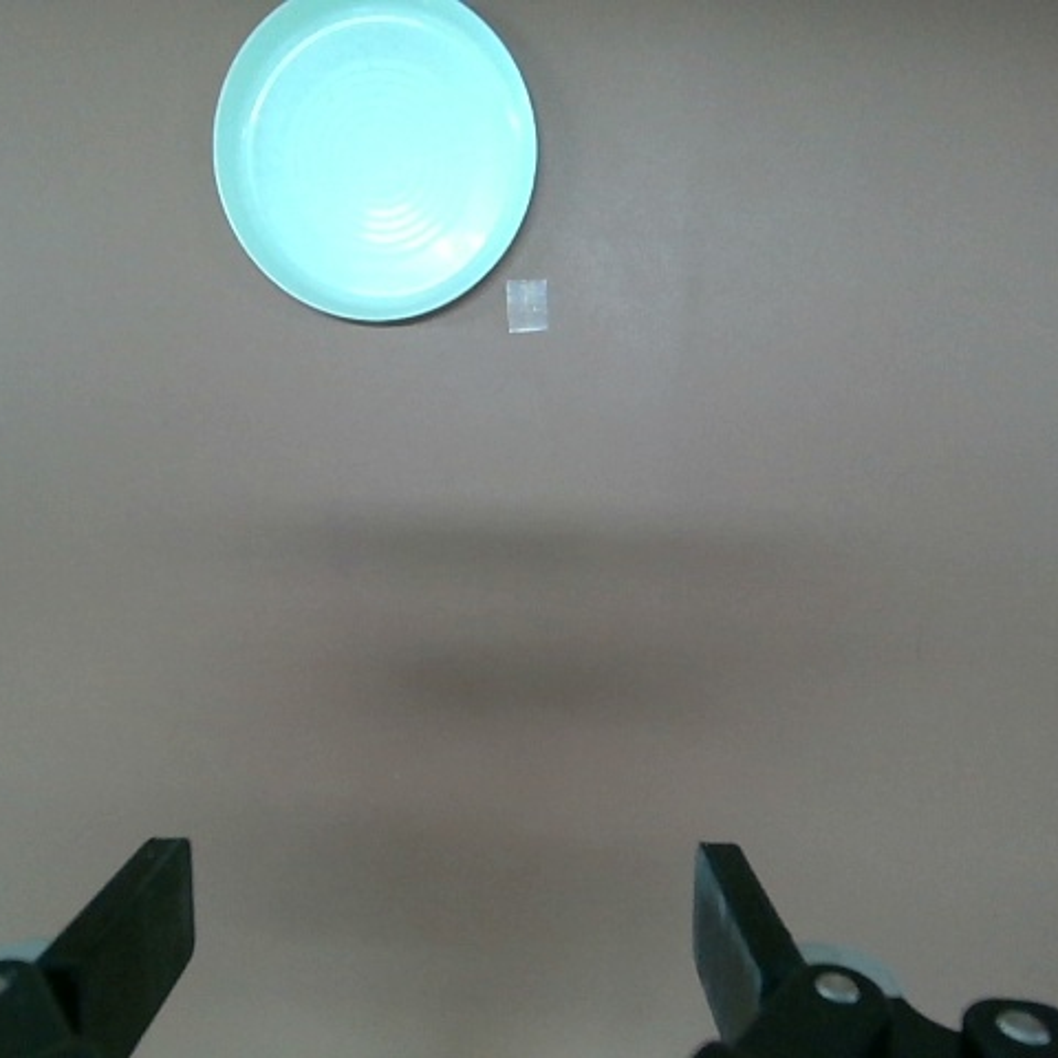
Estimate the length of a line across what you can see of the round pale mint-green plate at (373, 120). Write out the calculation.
Physical span ≈ 18.5 cm
Opposite edges: (214, 160), (536, 160)
Apparent span = 536 - 214 = 322 px
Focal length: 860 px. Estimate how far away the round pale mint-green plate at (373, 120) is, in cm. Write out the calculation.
Depth = focal length · physical span / apparent span = 860 · 18.5 / 322 = 49.4 cm
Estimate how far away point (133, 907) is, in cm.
12.6
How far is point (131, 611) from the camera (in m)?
0.556
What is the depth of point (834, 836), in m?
0.555
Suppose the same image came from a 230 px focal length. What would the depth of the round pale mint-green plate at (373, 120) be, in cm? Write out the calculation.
Depth = focal length · physical span / apparent span = 230 · 18.5 / 322 = 13.2 cm
